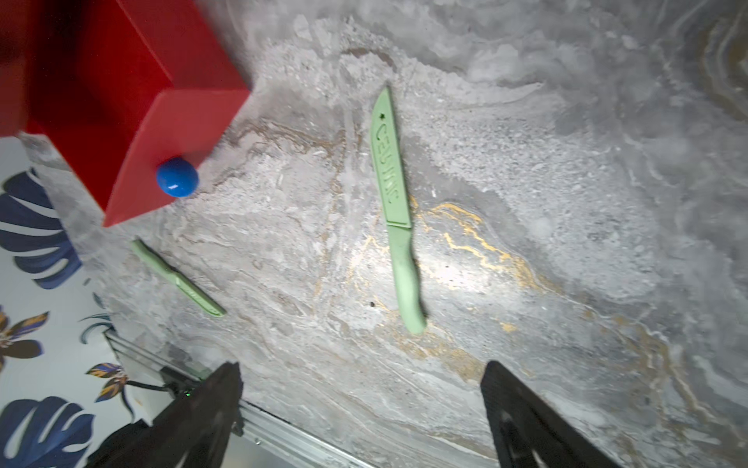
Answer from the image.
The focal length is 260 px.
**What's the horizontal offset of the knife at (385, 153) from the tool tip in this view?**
right by 0.014 meters

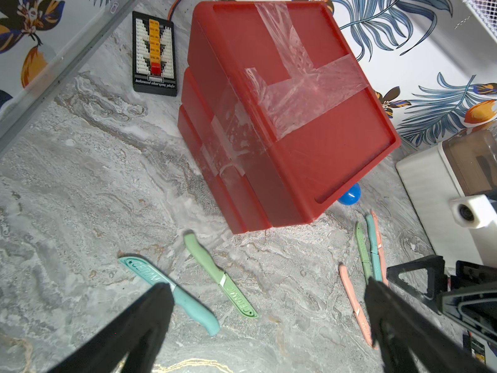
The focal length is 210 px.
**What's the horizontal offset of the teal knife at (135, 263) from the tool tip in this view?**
left by 0.186 meters

